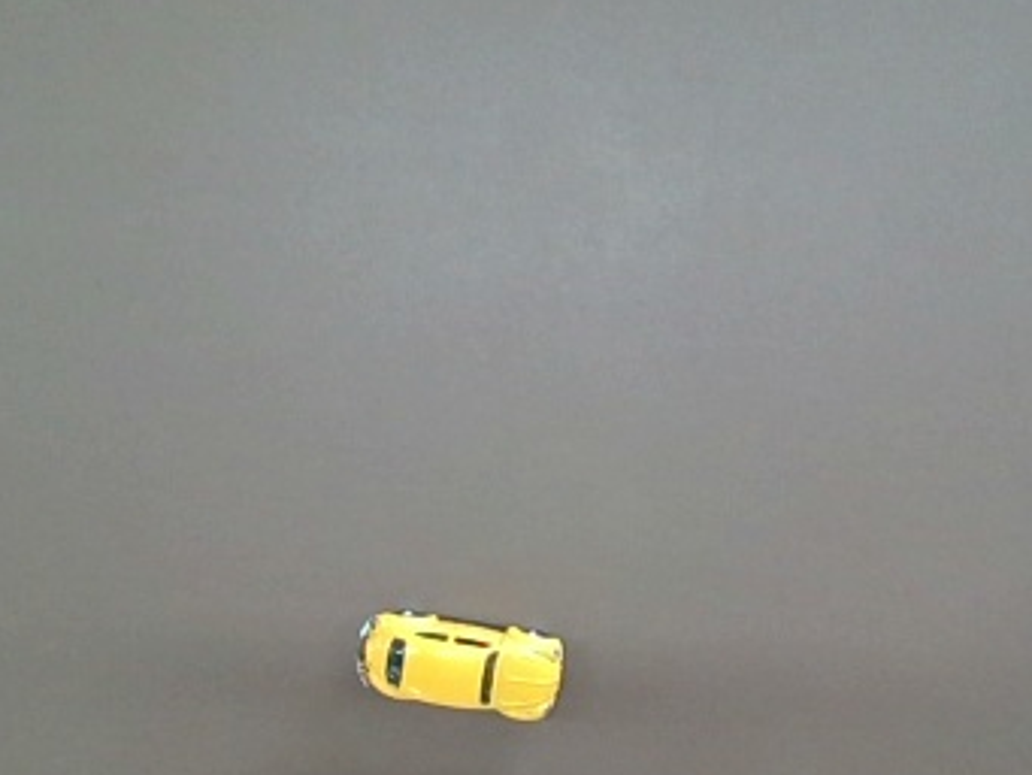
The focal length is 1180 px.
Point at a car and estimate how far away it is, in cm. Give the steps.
Pixel: (461, 670)
Edges: (358, 647), (561, 681)
Size in pixels = sqrt((561 - 358)^2 + (681 - 647)^2) = 206 px
Physical size: about 11.0 cm
Distance = focal length * physical size / size in pixels = 1180 * 11.0 / 206 = 63.0 cm
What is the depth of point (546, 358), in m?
0.630
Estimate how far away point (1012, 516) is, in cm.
63.8
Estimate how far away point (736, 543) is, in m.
0.641
